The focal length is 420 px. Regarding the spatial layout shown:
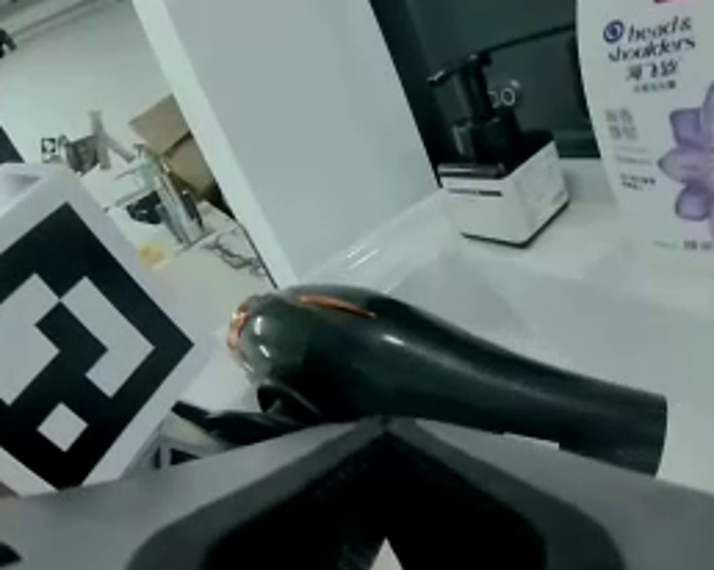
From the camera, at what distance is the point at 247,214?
0.54 m

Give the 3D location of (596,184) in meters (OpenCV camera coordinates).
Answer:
(0.186, -0.075, 0.288)

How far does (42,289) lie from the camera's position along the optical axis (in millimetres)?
92

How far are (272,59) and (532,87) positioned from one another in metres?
0.31

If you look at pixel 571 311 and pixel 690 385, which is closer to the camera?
pixel 690 385

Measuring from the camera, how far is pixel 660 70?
141mm

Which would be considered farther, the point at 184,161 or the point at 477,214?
the point at 184,161

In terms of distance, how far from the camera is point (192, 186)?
5.393 feet

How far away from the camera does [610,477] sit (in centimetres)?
7.3

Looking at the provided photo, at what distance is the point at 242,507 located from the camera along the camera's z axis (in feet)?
0.24

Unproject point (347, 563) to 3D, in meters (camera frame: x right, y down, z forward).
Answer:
(-0.003, 0.068, 0.095)

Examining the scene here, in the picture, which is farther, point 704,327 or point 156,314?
point 704,327

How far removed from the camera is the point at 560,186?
11.52 inches

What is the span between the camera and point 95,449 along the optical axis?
9.9 centimetres

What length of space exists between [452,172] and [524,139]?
0.06 meters

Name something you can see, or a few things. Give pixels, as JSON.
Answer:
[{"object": "dryer", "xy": [452, 372]}]

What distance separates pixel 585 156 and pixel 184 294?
1.927 feet

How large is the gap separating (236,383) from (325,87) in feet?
1.15
